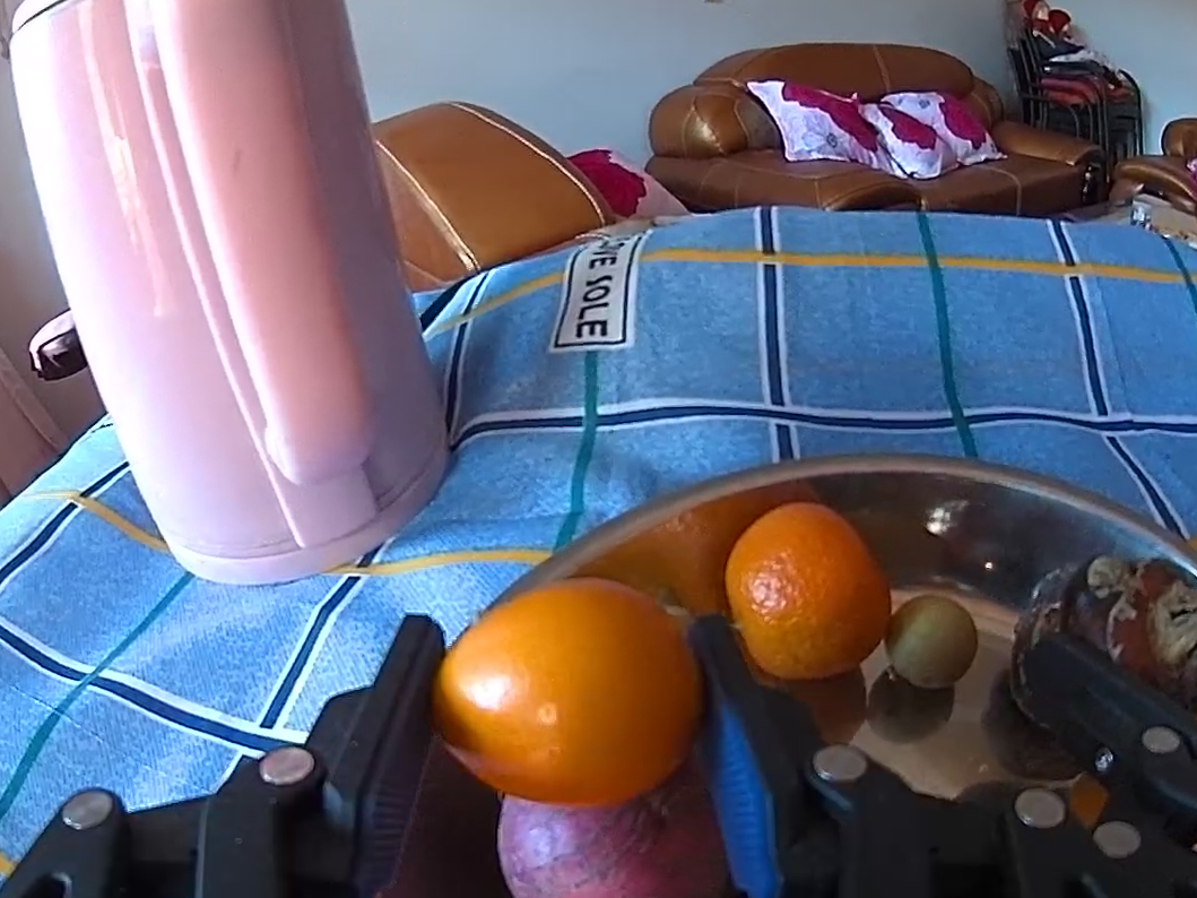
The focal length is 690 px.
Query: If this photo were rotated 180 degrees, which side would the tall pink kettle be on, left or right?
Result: right
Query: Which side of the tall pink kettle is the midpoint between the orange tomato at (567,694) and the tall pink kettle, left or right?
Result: right
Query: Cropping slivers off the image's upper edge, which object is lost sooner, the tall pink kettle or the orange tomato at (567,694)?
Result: the tall pink kettle
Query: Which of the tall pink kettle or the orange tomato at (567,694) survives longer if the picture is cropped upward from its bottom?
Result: the tall pink kettle
